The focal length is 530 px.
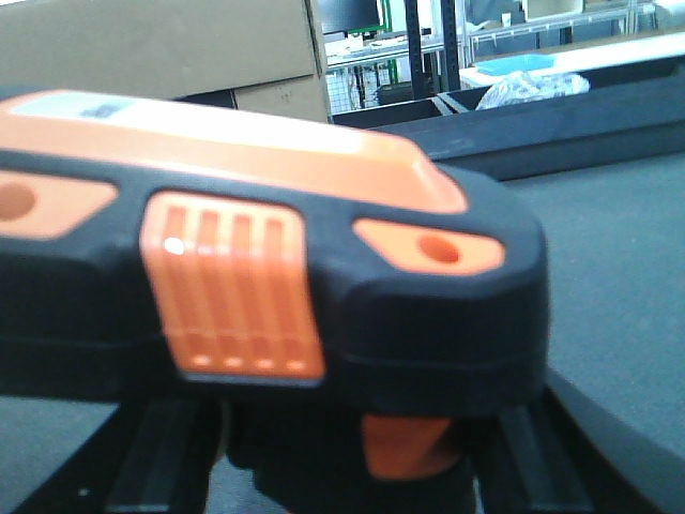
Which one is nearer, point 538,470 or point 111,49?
point 538,470

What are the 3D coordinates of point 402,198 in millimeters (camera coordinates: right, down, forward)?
(8, -6, 77)

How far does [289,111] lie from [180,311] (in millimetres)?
653

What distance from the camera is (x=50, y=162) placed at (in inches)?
2.84

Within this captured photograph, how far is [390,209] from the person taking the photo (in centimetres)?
7.4

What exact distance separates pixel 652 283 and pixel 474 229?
1.269ft

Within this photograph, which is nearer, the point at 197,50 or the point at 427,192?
the point at 427,192

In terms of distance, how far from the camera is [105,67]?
65.6 centimetres

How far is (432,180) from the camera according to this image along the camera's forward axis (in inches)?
3.25

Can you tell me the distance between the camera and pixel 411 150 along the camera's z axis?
0.292 ft

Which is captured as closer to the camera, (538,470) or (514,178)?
(538,470)

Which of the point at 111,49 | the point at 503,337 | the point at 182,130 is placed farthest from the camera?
the point at 111,49

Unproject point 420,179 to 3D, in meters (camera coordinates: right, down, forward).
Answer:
(0.011, -0.009, 0.081)

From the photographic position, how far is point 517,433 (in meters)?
0.083

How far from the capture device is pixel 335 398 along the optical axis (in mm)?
67

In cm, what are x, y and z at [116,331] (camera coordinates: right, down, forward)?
(-2.7, 1.1, 6.3)

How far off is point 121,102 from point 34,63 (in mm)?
678

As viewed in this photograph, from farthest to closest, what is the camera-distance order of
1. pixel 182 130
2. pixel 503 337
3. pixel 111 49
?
pixel 111 49
pixel 182 130
pixel 503 337

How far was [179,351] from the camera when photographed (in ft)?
0.216

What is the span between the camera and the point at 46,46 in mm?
644

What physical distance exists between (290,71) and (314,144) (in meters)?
0.620

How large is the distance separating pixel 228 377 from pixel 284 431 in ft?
0.102

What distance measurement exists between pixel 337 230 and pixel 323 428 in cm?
4.1
